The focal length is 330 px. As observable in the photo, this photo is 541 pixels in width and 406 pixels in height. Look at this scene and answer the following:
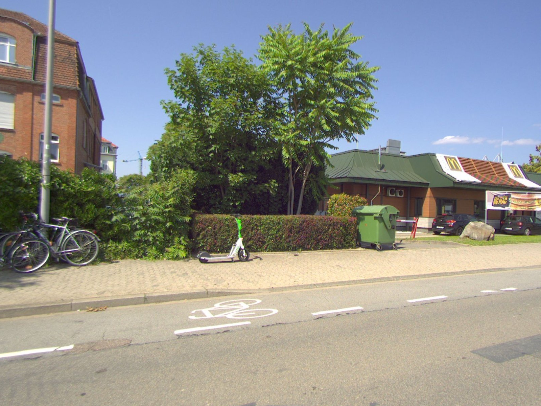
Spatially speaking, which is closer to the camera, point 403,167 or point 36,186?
point 36,186

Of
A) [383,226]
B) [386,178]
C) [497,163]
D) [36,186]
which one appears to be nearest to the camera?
[36,186]

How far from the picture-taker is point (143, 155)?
162 ft

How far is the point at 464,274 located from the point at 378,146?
19531 millimetres

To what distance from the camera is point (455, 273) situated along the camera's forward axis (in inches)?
309

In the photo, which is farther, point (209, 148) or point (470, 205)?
point (470, 205)

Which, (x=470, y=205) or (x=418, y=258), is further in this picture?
(x=470, y=205)

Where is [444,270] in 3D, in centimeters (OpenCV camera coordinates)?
(435, 162, 821)

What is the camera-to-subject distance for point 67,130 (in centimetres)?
2497

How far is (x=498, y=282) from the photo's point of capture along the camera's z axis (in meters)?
7.00

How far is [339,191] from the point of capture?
2154cm

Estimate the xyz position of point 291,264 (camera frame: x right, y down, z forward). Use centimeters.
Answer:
(52, 145, 818)

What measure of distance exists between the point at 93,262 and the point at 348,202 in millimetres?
15767

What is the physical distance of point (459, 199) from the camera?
24150 mm

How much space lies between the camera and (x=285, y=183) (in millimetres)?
12594

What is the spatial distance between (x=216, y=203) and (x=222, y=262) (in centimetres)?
259

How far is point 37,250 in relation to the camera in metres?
7.06

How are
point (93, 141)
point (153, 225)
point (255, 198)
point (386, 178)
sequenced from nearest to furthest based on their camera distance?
point (153, 225)
point (255, 198)
point (386, 178)
point (93, 141)

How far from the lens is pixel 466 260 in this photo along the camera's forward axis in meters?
9.48

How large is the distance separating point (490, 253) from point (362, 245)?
4121mm

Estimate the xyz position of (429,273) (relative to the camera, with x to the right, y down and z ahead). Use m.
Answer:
(3.82, 1.62, 7.92)

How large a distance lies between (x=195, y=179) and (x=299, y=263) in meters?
4.42

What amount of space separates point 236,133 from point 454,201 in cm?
2031
